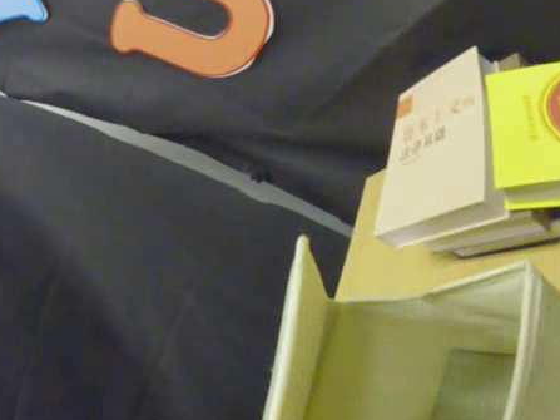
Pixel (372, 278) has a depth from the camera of 26.8 inches.
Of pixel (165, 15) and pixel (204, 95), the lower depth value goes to pixel (165, 15).
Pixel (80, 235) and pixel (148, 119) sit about 15.4 inches from each other.
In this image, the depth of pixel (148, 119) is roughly 40.2 inches.
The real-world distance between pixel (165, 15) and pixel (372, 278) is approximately 26.9 inches.
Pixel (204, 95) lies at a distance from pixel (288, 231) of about 17.2 inches.
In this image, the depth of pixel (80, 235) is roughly 39.3 inches.
